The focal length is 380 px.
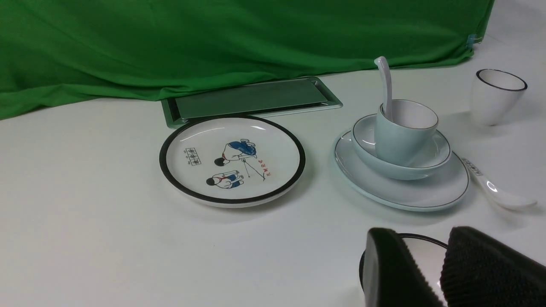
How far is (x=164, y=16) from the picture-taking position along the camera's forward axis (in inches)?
23.63

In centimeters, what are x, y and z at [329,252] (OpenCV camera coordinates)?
(6.0, 10.3, 42.0)

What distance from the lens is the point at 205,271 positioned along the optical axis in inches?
15.38

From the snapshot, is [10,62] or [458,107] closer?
[10,62]

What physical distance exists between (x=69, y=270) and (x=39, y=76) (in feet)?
1.188

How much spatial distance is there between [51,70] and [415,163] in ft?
1.828

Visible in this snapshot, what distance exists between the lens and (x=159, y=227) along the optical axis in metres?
0.432

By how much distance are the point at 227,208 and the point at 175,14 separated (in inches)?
13.14

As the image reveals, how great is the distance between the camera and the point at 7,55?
0.563 metres

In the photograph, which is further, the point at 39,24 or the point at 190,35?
the point at 190,35

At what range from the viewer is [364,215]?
0.469m

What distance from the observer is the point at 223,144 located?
552mm

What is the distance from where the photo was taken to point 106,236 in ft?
1.370

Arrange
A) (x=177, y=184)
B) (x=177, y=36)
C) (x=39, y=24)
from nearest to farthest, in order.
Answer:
1. (x=177, y=184)
2. (x=39, y=24)
3. (x=177, y=36)

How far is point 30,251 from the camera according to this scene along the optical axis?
396 mm

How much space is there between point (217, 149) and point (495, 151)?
42.5 cm

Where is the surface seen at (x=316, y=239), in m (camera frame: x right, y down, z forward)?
(0.047, 0.091, 0.433)

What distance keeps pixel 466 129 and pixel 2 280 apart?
2.180 feet

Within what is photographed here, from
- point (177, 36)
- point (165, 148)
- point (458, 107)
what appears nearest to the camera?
point (165, 148)

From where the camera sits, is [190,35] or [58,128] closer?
[58,128]

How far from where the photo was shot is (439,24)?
2.659 feet

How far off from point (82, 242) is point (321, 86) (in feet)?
1.599

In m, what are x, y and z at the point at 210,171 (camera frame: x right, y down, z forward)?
(-0.083, 0.017, 0.504)
